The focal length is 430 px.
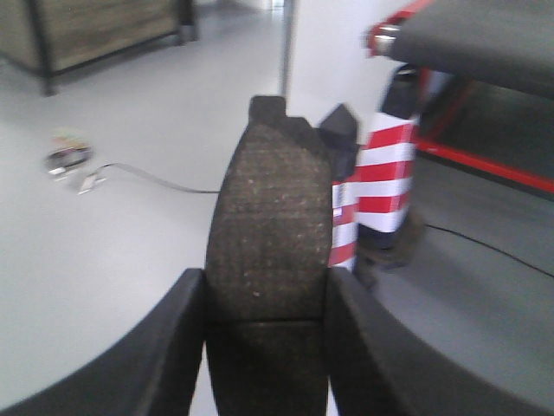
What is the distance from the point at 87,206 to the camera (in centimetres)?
168.9

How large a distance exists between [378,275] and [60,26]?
2.103 meters

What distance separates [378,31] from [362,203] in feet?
1.901

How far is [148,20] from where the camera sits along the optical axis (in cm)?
284.8

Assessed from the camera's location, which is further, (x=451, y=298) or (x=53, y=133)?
(x=53, y=133)

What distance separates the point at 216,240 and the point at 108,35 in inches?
112.10

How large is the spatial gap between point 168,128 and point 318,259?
2164 mm

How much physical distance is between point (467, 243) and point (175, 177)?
1205mm

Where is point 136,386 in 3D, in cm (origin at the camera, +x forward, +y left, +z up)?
(7.0, 2.1, -3.2)

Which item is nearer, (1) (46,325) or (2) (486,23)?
(2) (486,23)

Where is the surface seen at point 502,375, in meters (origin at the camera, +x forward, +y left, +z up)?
(1.187, -0.652, -0.519)

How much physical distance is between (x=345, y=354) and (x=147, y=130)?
219.4 centimetres

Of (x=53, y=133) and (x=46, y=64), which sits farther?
(x=46, y=64)

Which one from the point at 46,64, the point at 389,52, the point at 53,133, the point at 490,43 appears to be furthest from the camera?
the point at 46,64

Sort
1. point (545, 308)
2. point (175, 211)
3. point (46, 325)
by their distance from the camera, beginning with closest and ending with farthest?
point (46, 325)
point (545, 308)
point (175, 211)

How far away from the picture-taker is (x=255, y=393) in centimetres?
12.8

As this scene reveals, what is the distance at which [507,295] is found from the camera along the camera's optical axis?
140.9cm

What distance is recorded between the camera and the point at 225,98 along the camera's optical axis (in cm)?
250.8

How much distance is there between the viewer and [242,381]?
0.414ft

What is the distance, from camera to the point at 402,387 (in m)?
0.068

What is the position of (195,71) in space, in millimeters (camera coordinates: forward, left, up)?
(2787, 470, 765)

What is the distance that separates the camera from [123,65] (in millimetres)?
2804

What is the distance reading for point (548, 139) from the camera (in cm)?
212.3
